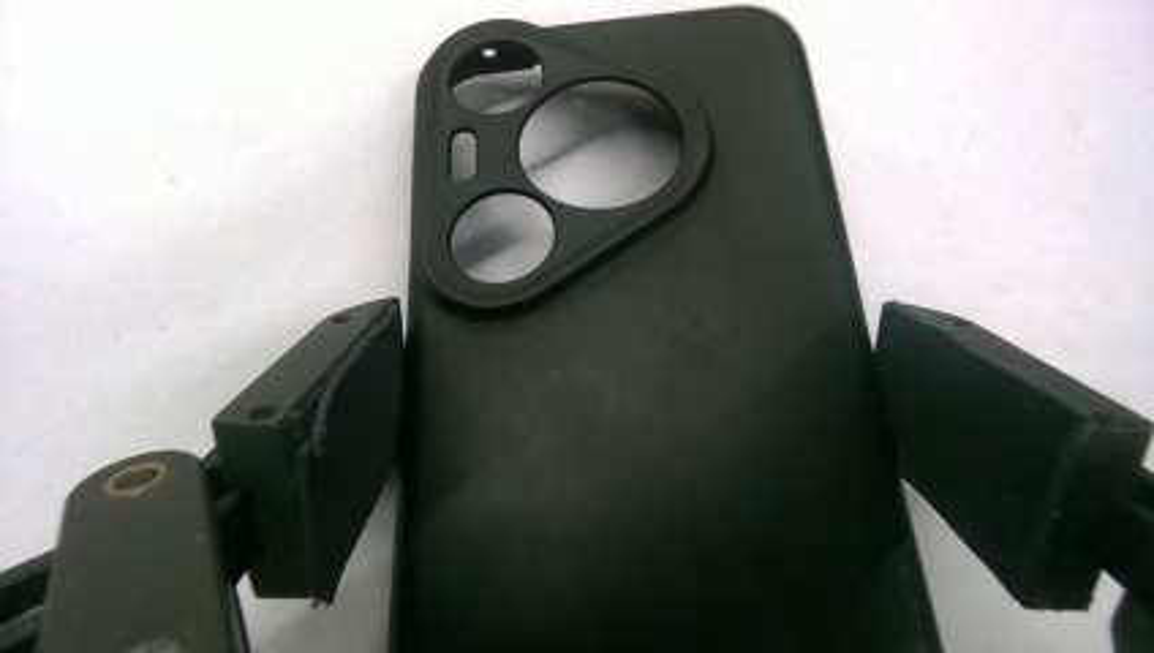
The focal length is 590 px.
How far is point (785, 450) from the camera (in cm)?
8.4
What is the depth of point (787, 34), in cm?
10.4
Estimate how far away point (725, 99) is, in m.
0.100
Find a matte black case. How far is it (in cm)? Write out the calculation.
Position in the image: (654, 507)
Endpoints: (412, 330), (866, 330)
Span in the image = 866 - 412 = 454 px
Physical span ≈ 6.9 cm
Depth = focal length · physical span / span in the image = 590 · 6.9 / 454 = 9.0 cm
